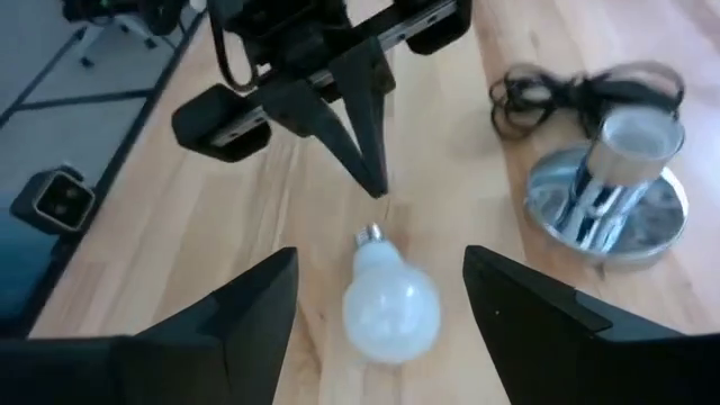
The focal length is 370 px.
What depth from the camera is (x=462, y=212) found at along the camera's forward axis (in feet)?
0.928

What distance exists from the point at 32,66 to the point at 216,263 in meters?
2.971

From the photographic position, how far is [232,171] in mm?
350

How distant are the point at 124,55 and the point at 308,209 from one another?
2.559 m

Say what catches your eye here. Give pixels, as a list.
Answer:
- bulb [387, 303]

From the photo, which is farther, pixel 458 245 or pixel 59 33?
pixel 59 33

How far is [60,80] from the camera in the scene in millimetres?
2217

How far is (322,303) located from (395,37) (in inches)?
7.10

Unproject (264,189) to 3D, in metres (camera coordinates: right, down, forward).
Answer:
(-0.085, -0.012, 0.330)

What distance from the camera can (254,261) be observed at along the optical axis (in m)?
0.291

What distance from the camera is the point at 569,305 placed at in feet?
0.234

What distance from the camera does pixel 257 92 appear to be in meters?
0.219

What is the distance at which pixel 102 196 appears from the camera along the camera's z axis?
36.3 cm

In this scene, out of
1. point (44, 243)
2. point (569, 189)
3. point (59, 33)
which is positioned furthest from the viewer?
point (59, 33)

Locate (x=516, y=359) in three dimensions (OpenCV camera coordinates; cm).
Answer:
(3.5, 3.5, 8.2)

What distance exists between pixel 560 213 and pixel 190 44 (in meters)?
0.501

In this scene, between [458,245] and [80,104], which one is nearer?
[458,245]

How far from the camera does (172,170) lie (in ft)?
1.200
